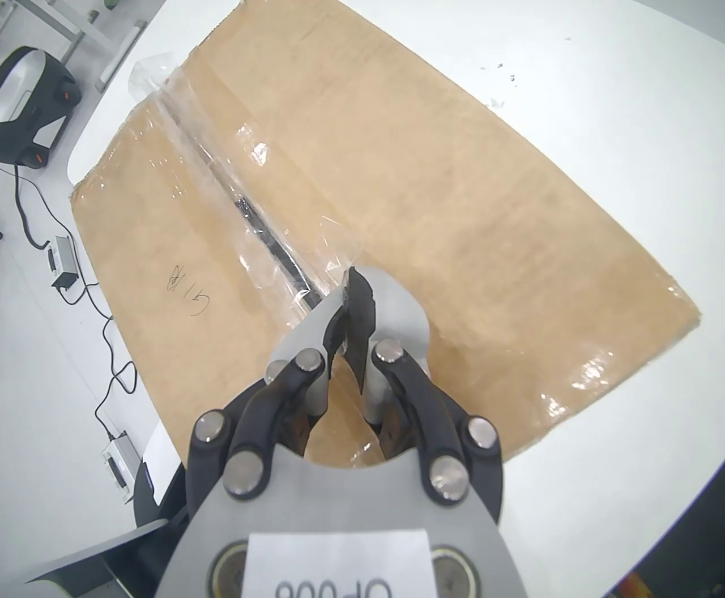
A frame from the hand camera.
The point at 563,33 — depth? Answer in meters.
Roughly 0.256 m
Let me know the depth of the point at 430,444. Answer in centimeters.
Roughly 6.2 cm
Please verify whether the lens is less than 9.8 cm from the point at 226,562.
Yes
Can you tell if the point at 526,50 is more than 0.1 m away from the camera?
Yes
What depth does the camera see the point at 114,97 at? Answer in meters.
Roughly 0.459 m
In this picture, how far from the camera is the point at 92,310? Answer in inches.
Roughly 49.3 in
